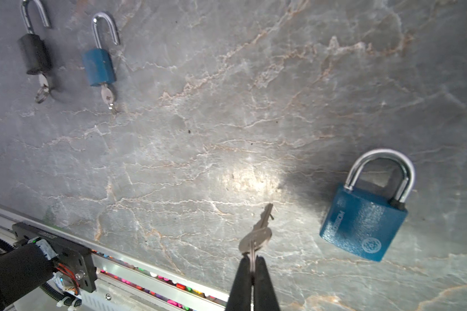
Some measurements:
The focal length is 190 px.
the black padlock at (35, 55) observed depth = 18.8 centimeters
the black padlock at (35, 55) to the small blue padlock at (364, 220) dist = 32.2 centimeters
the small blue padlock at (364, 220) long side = 6.1 centimeters
